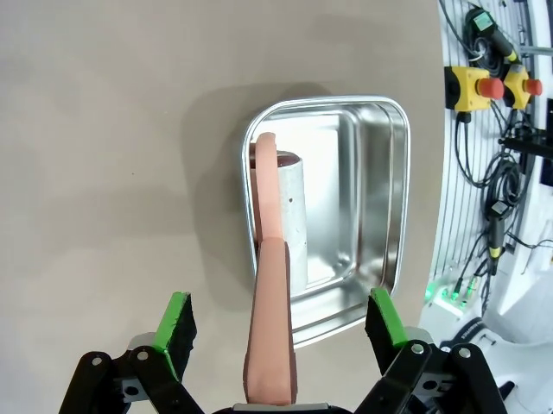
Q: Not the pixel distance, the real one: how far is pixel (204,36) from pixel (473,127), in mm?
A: about 572mm
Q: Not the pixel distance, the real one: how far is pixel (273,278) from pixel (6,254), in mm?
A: about 207mm
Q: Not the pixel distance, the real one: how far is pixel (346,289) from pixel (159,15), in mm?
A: about 277mm
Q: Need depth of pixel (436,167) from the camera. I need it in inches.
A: about 12.3in
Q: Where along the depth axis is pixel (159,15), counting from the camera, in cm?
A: about 17.3cm
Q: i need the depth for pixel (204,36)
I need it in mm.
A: about 189mm
